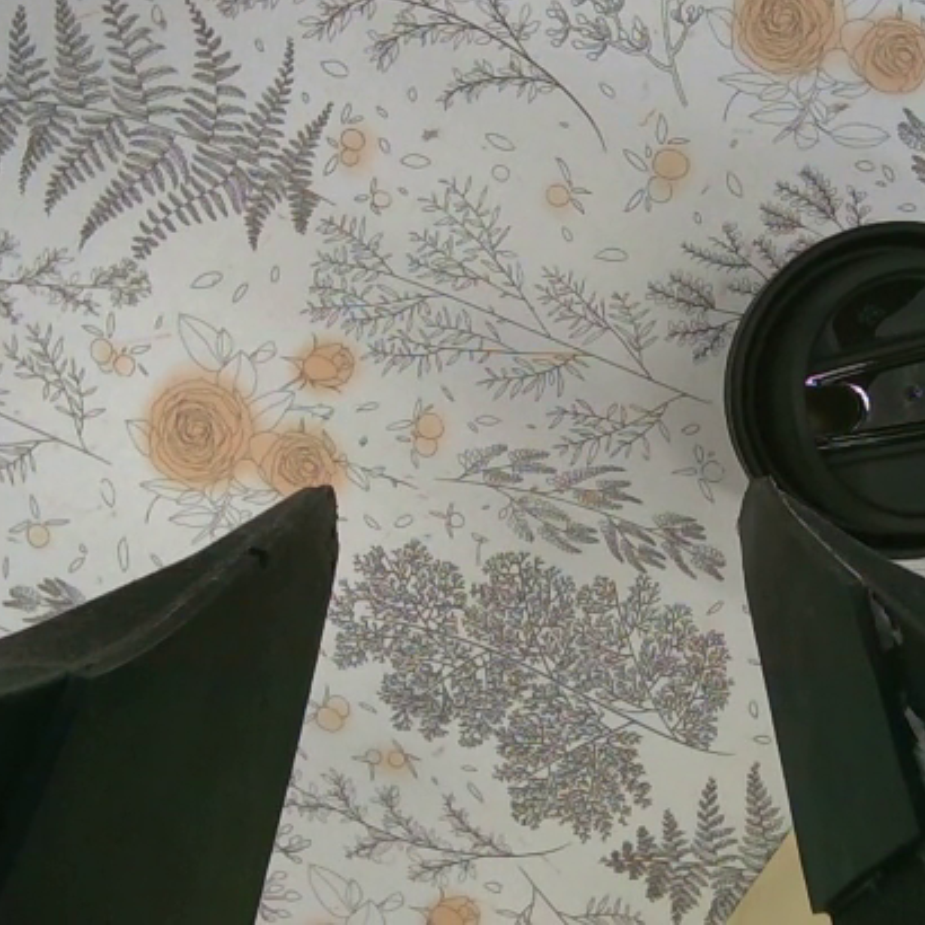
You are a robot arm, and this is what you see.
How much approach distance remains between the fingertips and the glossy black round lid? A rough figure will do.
68 millimetres
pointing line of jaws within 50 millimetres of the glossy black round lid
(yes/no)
no
